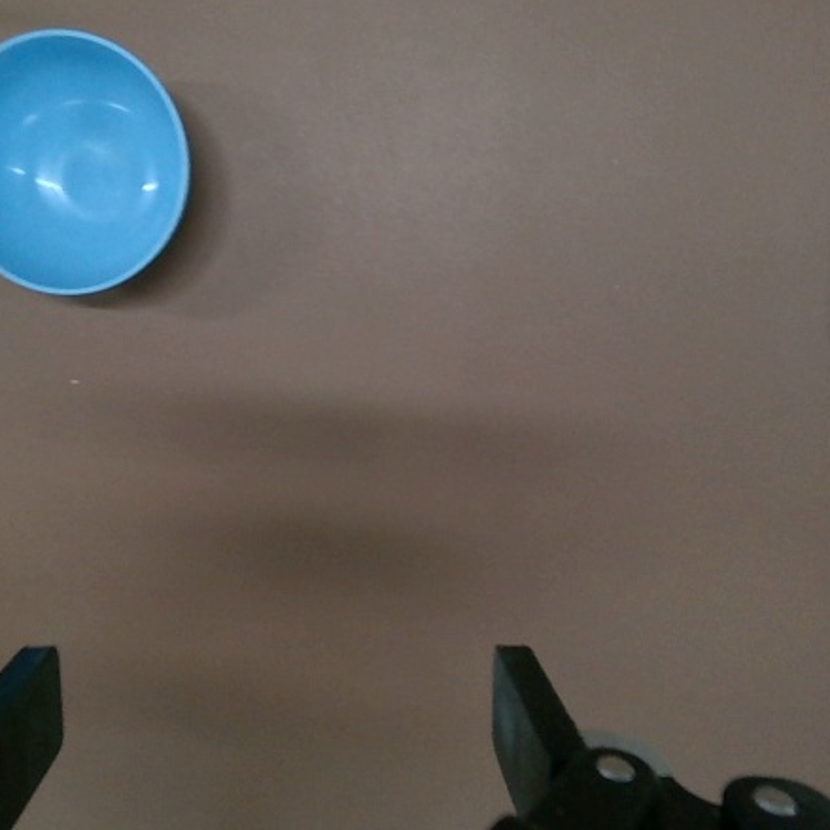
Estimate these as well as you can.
the blue bowl at pixel x=65, y=159 from fingertips, gripper axes (cm; use signs: + is right and down and forward):
[-14.0, -16.9, 27.1]
